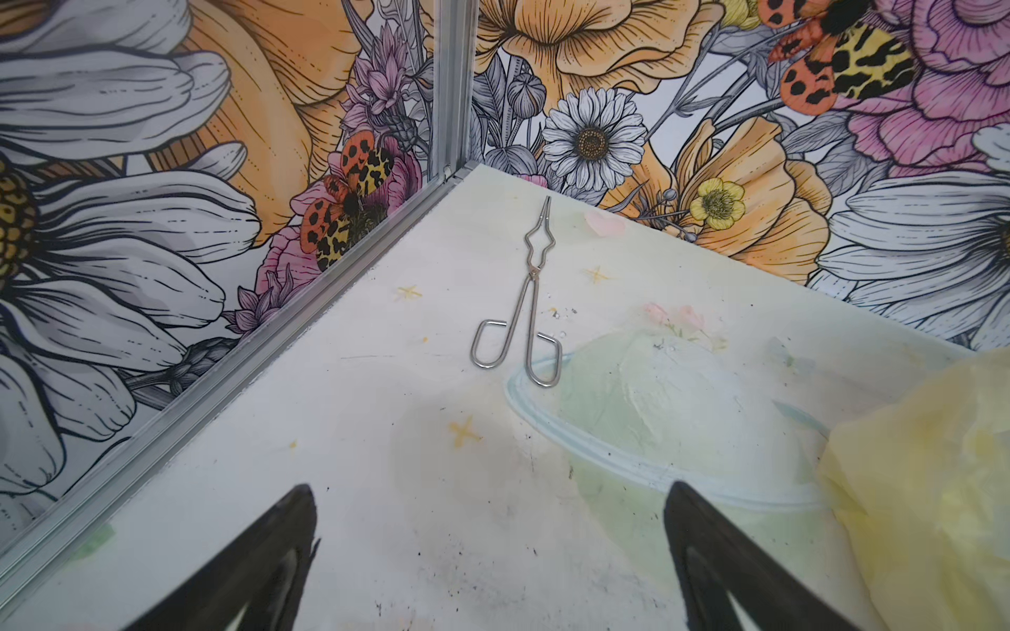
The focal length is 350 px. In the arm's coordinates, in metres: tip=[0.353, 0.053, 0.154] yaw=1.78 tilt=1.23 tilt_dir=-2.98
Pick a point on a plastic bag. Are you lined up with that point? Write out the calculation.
Plastic bag: pixel (910, 531)
Spot straight below the gripper: (457, 592)
Offset right in the picture ≈ 0.257 m
Offset up in the picture ≈ 0.022 m
Picture right, in the arm's axes = (cos(yaw), sin(yaw)) = (cos(1.78), sin(1.78)) = (-0.208, 0.978)
Picture up, in the arm's axes = (-sin(yaw), cos(yaw)) = (-0.978, -0.208)
Move = offset right × picture right + offset up × picture up = 0.257 × (-0.208, 0.978) + 0.022 × (-0.978, -0.208) = (-0.075, 0.247) m
Goal = tip + move = (0.353, 0.053) + (-0.075, 0.247) = (0.278, 0.300) m
Length of the move = √((-0.075)² + 0.247²) = 0.258 m
Lined up (within 0.02 m)? 0.258 ≥ 0.02, so no
